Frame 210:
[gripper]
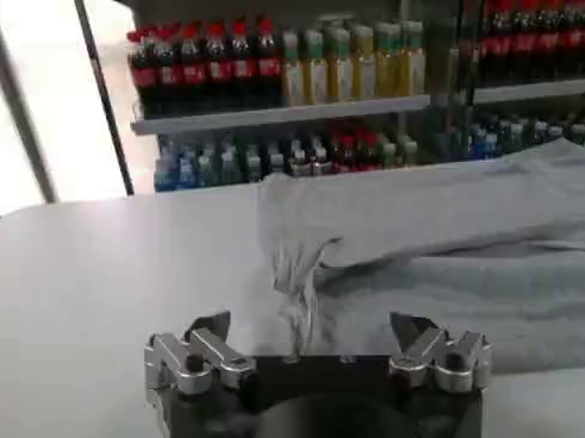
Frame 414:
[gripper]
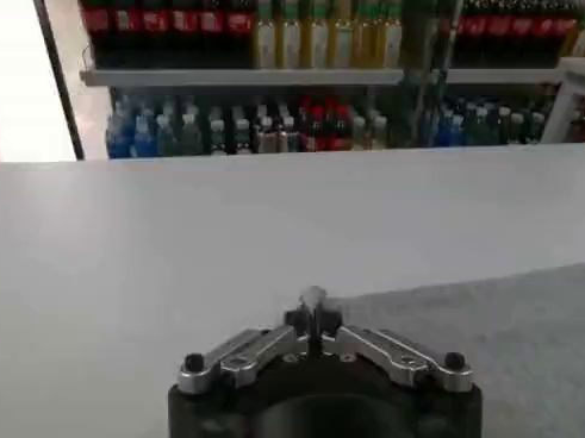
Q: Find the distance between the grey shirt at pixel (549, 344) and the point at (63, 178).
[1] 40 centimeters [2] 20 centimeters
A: 1
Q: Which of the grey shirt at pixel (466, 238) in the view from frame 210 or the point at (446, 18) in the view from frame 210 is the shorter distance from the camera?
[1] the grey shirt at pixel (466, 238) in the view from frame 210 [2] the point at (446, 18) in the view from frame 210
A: 1
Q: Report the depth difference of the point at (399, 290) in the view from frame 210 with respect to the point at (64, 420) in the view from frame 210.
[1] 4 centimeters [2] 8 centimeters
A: 2
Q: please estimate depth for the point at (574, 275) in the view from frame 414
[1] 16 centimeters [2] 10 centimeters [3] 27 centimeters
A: 3
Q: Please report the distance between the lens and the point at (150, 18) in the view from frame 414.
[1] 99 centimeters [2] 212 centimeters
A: 1
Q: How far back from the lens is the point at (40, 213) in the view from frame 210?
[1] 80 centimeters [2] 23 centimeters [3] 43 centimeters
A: 3
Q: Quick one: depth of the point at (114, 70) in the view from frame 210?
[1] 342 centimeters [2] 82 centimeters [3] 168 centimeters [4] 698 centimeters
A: 3
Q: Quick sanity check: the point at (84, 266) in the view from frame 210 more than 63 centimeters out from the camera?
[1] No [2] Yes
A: 1
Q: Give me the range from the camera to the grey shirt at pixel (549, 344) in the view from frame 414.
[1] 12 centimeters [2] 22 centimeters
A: 2
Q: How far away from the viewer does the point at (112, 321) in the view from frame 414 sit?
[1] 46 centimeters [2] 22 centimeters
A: 2
